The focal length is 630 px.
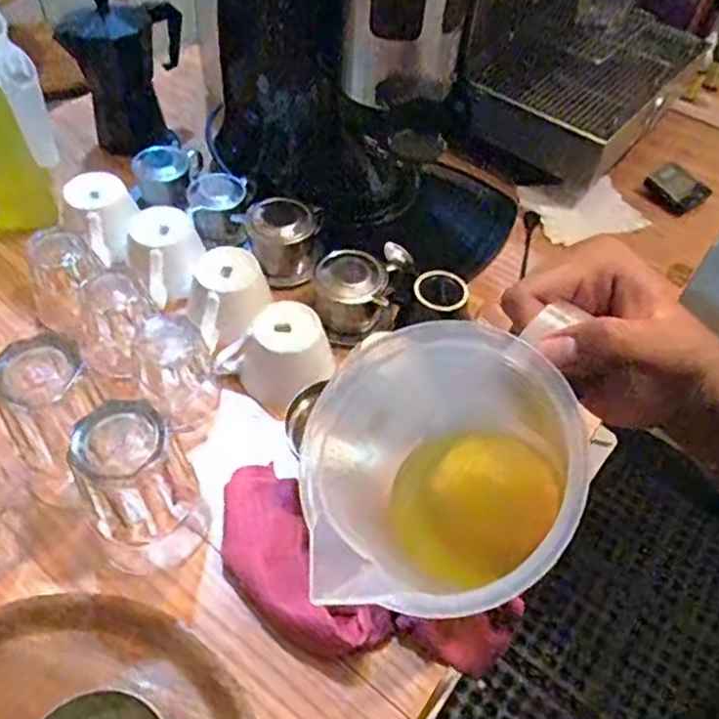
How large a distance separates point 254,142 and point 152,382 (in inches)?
14.16

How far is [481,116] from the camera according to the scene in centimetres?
76.5

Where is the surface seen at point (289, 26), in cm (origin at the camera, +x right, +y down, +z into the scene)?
(-7.2, -34.2, 64.1)

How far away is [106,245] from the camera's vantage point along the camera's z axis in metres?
0.666

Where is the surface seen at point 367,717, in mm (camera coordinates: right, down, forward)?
(6, 244, 439)

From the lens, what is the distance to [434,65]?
598mm

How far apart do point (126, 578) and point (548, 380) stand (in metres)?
0.369

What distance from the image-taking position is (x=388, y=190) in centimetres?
72.8

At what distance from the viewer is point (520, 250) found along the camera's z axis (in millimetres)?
747

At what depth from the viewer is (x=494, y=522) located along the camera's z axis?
39.2 cm

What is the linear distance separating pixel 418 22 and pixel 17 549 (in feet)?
1.819

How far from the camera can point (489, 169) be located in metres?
0.812

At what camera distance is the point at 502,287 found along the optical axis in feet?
2.345

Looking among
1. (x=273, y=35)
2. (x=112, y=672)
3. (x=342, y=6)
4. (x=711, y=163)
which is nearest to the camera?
(x=112, y=672)

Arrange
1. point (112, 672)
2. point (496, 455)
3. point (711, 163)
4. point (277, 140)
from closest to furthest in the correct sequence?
point (496, 455)
point (112, 672)
point (277, 140)
point (711, 163)

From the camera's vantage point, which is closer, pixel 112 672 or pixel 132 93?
pixel 112 672

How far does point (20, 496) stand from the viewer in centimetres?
50.6

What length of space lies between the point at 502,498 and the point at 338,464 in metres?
0.103

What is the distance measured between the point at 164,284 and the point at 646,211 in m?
0.607

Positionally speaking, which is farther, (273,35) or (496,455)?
(273,35)

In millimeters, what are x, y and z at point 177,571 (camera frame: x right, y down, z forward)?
(-139, 162, 489)

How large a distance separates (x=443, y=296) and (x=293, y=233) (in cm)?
18.2

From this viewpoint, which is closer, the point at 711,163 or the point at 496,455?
the point at 496,455
